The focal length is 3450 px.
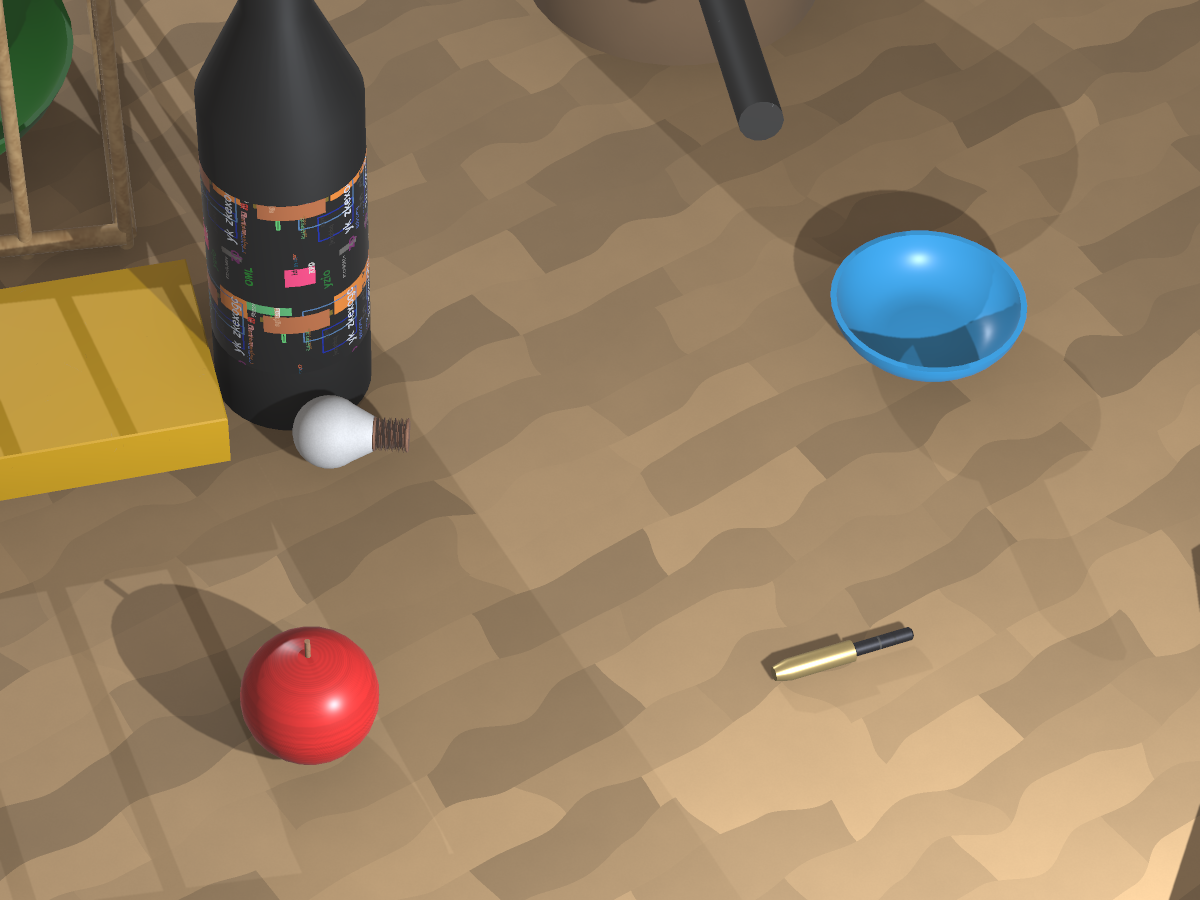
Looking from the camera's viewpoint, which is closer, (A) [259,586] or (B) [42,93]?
(A) [259,586]

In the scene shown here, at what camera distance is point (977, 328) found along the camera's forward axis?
1.709 metres

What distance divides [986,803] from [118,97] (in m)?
0.534

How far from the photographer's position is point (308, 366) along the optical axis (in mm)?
1624

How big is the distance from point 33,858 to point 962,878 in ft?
1.317

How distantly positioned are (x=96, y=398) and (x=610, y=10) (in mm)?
372

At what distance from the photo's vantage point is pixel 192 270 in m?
1.724

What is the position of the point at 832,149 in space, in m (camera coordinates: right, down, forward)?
(0.121, -0.156, 1.798)

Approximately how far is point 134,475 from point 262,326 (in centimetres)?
9.8

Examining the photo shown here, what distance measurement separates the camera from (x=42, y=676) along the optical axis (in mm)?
1553

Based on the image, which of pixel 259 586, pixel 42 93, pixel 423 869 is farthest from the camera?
pixel 42 93

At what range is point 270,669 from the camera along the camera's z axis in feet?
4.900

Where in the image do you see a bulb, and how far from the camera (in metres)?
[344,432], 1.617 metres

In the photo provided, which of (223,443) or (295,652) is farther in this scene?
(223,443)

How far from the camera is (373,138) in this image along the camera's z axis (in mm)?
1792

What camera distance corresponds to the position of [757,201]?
5.808ft

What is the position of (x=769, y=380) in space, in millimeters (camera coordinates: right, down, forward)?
(83, -34, 1688)

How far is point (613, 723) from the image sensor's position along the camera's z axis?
1.546 metres
